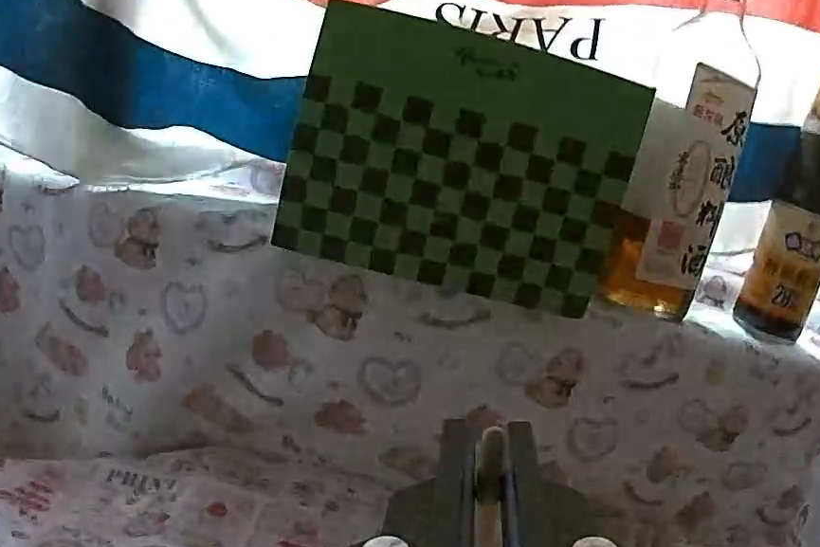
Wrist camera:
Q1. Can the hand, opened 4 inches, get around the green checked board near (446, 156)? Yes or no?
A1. no

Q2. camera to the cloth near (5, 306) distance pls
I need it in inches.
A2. 12.0

